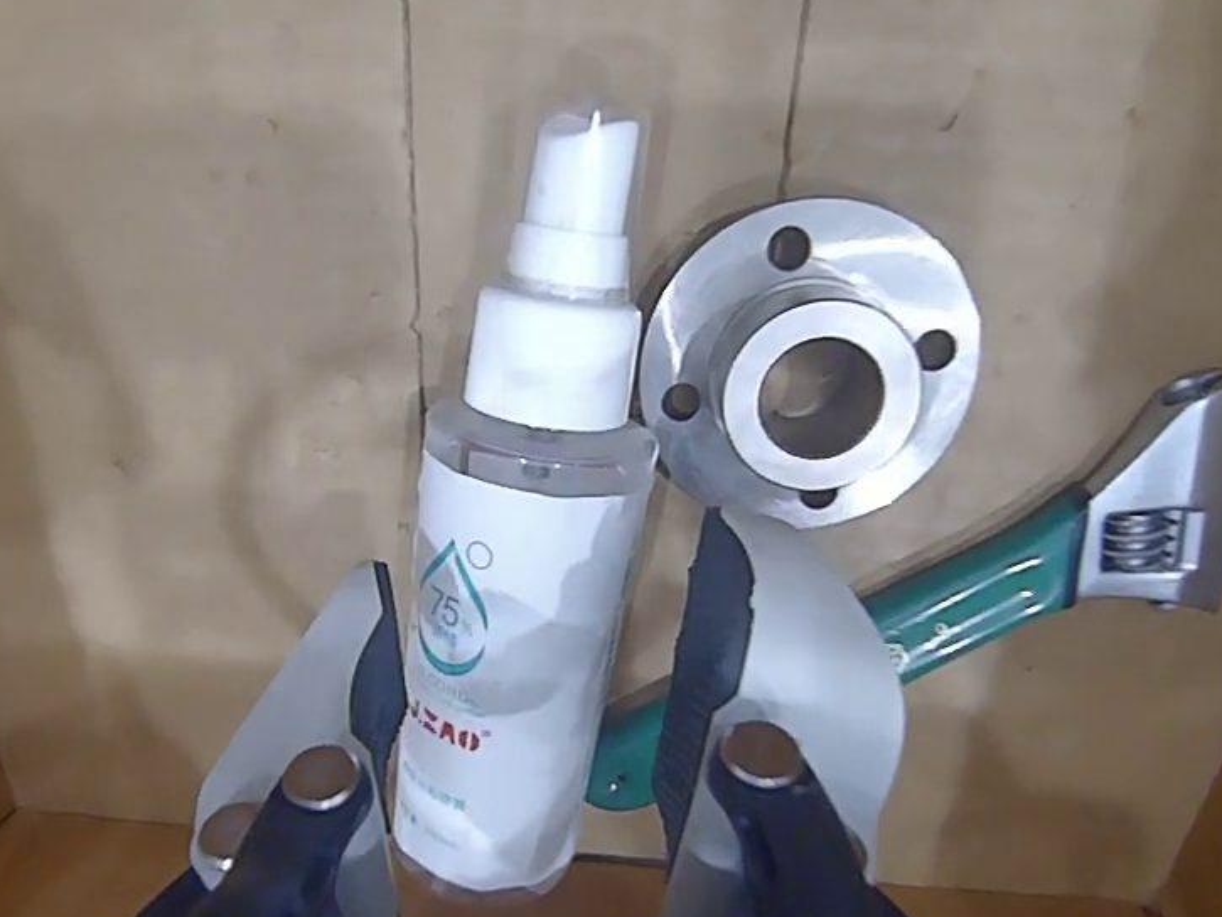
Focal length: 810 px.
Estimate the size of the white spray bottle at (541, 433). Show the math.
True size ~ 13.5 cm
Opposite edges: (496, 896), (572, 116)
Size in the image = sqrt((572 - 496)**2 + (896 - 116)**2) = 784 px
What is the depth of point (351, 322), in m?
0.150
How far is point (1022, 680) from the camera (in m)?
0.167
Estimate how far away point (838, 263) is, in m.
0.133
